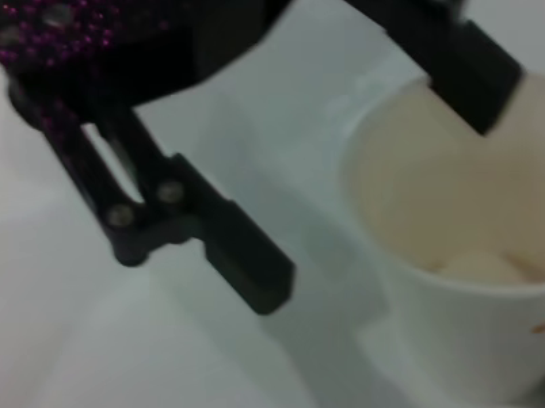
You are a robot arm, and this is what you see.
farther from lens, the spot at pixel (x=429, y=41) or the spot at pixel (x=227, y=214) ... The spot at pixel (x=429, y=41)
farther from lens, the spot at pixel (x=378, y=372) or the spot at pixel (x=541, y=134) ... The spot at pixel (x=378, y=372)
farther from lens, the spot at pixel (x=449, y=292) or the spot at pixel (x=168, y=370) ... The spot at pixel (x=168, y=370)
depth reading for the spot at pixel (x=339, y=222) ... 31 centimeters
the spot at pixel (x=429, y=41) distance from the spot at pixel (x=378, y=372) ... 12 centimeters
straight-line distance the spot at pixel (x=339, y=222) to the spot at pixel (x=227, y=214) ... 15 centimeters
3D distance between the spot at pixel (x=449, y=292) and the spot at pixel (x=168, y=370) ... 12 centimeters
